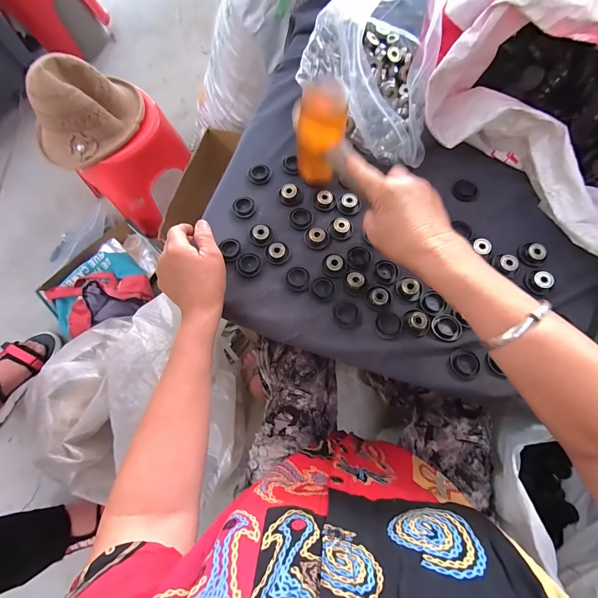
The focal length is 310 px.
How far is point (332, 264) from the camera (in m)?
0.390
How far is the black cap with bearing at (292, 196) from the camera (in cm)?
42.2
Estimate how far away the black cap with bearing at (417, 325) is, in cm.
37.5
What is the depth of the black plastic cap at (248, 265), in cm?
40.0
